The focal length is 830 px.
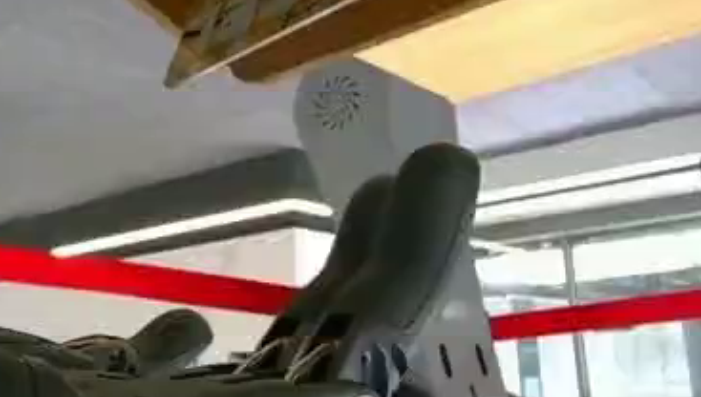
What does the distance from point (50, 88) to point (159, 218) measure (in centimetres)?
117.6

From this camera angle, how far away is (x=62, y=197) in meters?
3.818

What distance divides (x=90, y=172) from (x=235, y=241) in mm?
683

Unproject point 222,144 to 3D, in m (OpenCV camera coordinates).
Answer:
(-0.505, -0.215, 3.202)

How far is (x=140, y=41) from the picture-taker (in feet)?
7.323

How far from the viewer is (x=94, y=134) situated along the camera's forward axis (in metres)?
2.961

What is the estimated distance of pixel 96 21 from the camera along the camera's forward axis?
2115mm

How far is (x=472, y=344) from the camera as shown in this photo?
4.146ft

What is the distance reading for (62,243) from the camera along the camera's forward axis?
3.956 meters

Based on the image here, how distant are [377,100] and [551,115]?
1949 millimetres

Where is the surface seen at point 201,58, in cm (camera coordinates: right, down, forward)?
(-2.4, -2.2, 12.8)

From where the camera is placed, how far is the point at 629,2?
0.470 m

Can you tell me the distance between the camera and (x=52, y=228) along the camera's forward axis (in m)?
4.022

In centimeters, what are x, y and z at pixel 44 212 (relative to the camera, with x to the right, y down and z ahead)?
(-154.6, 7.1, 408.1)

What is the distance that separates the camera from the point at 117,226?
12.346 ft
